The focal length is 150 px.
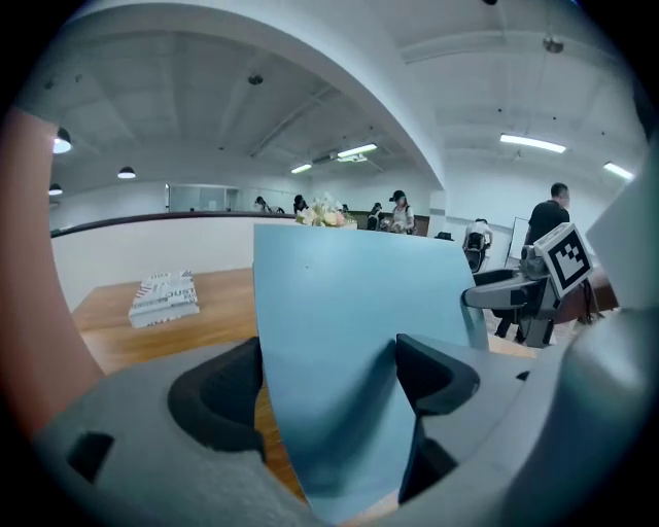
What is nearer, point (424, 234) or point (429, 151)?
point (429, 151)

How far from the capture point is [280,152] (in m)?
4.626

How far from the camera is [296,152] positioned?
467.6cm

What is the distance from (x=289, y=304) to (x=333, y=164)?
6167mm

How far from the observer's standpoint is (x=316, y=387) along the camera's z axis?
69mm

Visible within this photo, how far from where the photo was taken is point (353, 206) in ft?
17.191

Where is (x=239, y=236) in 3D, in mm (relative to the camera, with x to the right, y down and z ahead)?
(-376, -105, 601)

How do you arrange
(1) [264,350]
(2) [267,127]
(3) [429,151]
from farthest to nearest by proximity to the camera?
(2) [267,127], (3) [429,151], (1) [264,350]

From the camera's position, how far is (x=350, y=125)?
9.797 ft

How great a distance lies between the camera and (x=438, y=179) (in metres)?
2.626

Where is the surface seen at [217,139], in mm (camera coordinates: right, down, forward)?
(-3357, -3700, 3375)

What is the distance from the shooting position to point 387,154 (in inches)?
153.71

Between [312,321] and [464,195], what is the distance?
14.937 feet

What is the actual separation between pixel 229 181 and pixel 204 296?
238.71 inches

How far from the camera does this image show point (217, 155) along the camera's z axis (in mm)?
3968

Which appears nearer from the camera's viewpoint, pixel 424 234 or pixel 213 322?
pixel 213 322

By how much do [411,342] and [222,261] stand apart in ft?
2.307
